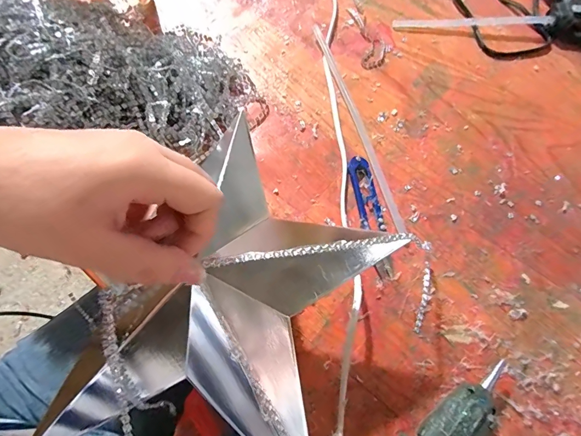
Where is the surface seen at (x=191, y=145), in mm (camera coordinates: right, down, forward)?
(-95, -69, 337)

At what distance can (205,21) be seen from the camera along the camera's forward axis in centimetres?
41.5

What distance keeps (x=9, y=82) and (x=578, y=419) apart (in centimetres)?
53.0

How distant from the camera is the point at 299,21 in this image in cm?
42.6

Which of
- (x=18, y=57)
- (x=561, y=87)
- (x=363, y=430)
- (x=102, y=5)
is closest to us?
(x=363, y=430)

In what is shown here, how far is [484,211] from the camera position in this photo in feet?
1.083

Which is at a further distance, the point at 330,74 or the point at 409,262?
the point at 330,74

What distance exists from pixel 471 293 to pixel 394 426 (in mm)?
125

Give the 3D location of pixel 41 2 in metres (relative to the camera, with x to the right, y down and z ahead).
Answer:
(-0.218, -0.189, 0.308)

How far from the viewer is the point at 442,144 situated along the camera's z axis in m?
0.357

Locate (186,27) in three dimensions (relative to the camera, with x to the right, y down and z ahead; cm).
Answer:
(-12.1, -22.2, 41.0)

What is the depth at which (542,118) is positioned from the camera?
14.64 inches

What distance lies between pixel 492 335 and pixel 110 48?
408 millimetres

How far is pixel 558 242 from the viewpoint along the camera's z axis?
0.319m

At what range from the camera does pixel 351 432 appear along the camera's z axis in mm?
260

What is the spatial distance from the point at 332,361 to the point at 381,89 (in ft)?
0.932

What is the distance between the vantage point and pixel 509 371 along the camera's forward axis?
27.6 centimetres

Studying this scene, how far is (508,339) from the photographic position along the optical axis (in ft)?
0.938

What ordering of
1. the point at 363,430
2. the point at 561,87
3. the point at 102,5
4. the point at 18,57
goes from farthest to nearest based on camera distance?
1. the point at 561,87
2. the point at 102,5
3. the point at 18,57
4. the point at 363,430

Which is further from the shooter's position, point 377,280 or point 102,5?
point 102,5

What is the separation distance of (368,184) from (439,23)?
241 mm

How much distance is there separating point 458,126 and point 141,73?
1.038 ft

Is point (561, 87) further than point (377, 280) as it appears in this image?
Yes
